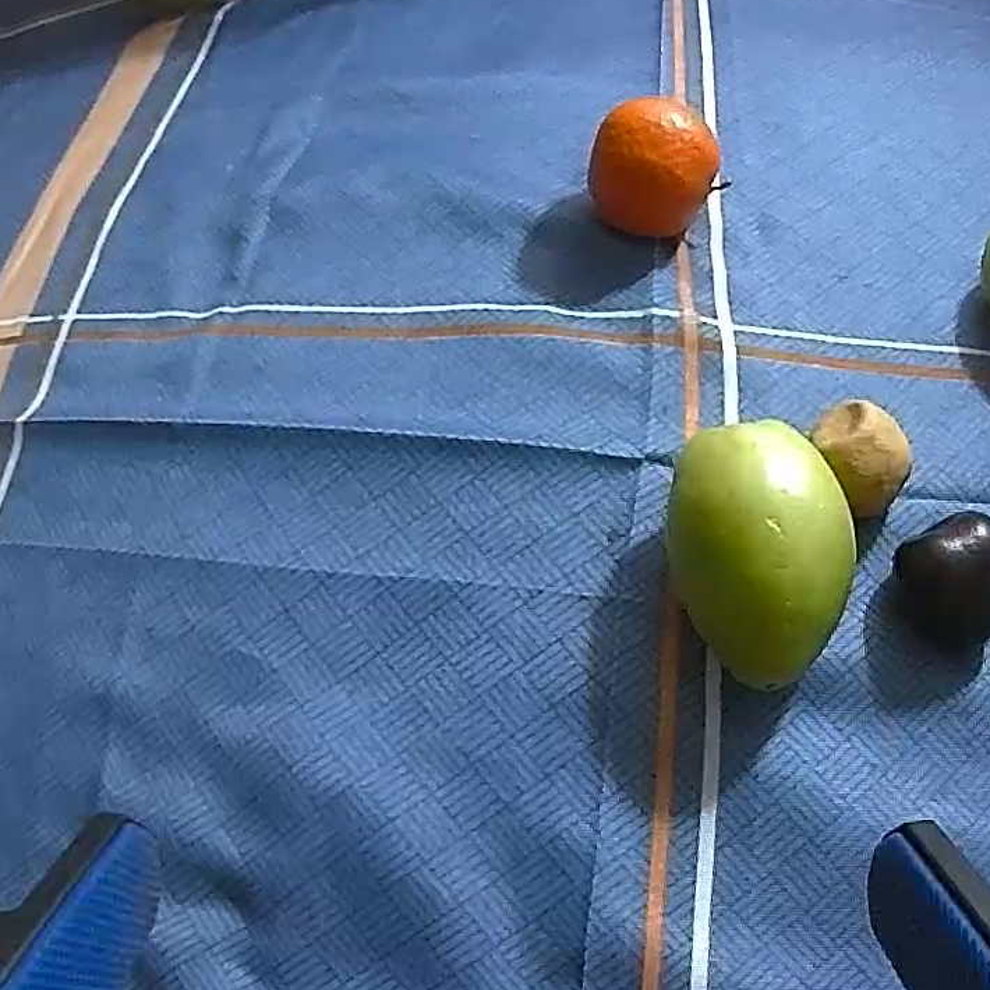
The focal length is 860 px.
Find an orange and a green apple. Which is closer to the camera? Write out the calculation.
Orange: at (657, 158), depth ≈ 19.4 cm
Green apple: at (757, 511), depth ≈ 15.4 cm
Depths: 15.4 < 19.4
Answer: green apple
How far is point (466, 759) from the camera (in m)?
0.176
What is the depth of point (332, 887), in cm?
16.8
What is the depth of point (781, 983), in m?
0.150
